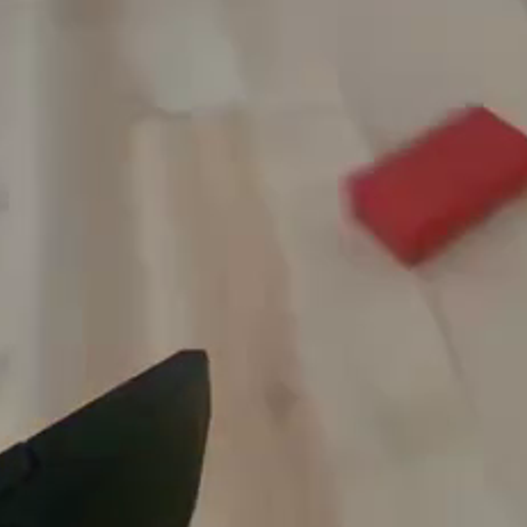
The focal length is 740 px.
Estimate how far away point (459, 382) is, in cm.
22.1
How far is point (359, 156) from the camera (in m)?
0.29
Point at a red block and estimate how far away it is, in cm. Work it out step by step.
Position in the image: (436, 185)
Endpoints: (369, 229), (517, 131)
Size in the image = sqrt((517 - 369)**2 + (229 - 131)**2) = 178 px
Physical size ~ 6.5 cm
Distance = focal length * physical size / size in the image = 740 * 6.5 / 178 = 27.0 cm
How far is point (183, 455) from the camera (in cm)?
9.1
